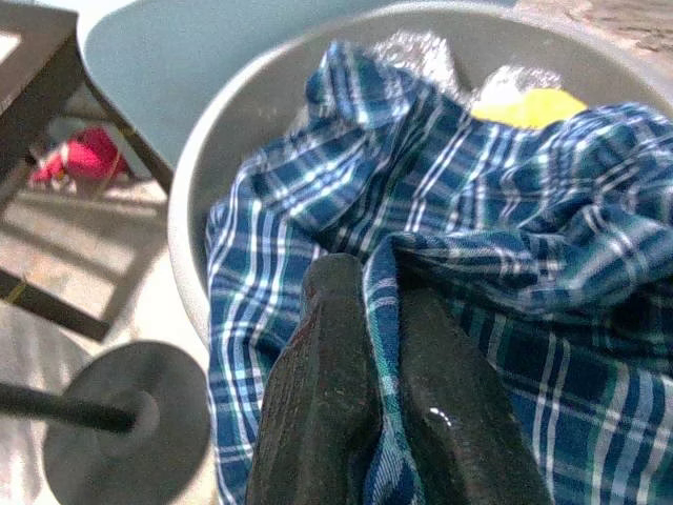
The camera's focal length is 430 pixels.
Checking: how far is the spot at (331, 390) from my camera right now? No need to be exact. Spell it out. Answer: fifty-seven millimetres
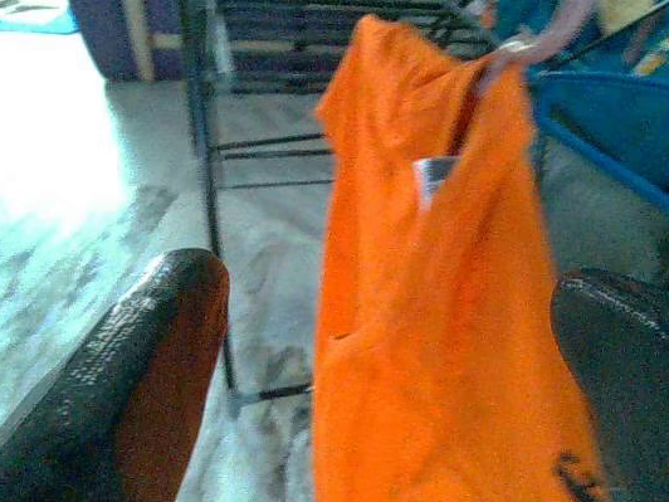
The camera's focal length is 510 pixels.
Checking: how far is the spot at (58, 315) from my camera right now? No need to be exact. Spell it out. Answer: nine hundred seventy-seven millimetres
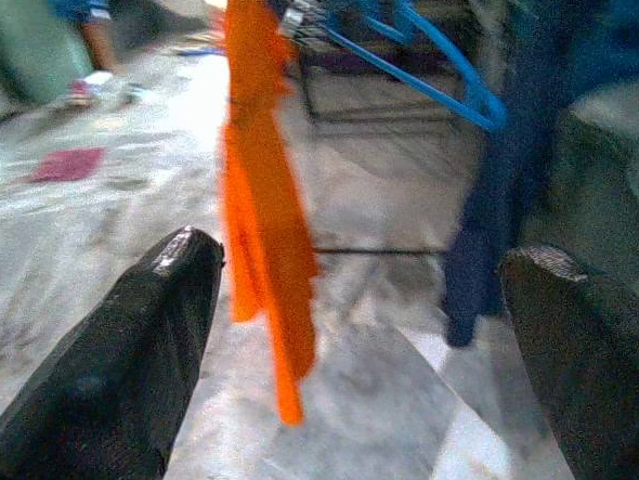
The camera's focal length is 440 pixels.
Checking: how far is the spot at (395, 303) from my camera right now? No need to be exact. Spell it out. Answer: one thousand sixty millimetres
